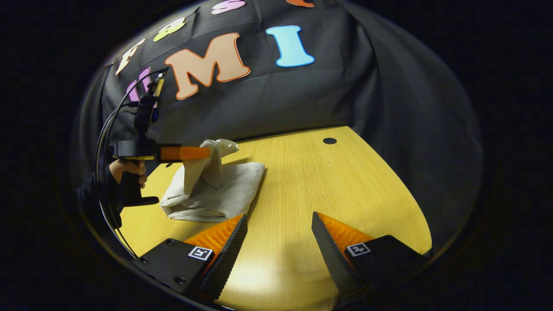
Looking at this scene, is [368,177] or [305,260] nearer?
[305,260]

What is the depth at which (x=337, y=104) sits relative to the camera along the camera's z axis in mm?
494

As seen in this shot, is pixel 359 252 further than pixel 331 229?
No

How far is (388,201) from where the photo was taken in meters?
0.215

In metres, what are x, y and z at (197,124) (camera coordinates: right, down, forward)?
(-0.341, -0.168, 0.499)

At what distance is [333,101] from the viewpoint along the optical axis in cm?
48.5

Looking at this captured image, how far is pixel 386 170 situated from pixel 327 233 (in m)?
0.318

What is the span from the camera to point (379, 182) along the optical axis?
0.867ft

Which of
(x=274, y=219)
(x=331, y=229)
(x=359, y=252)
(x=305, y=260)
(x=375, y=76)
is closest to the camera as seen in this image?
(x=359, y=252)

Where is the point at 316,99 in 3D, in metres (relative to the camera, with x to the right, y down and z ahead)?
(0.154, -0.261, 0.478)

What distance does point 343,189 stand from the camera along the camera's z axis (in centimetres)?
28.3

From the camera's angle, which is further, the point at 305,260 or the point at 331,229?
the point at 305,260

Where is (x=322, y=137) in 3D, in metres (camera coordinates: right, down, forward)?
(0.173, -0.092, 0.496)

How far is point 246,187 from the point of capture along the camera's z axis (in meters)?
0.309

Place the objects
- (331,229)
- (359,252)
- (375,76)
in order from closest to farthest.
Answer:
1. (359,252)
2. (331,229)
3. (375,76)

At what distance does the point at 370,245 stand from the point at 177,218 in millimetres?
422

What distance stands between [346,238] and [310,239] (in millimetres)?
148

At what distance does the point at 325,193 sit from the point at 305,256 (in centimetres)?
16.0

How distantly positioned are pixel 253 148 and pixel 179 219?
1.251ft

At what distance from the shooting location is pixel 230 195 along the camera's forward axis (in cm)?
29.4

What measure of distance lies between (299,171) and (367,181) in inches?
7.17

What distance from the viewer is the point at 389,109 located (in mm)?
401

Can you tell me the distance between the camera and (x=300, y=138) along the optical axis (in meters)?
0.520
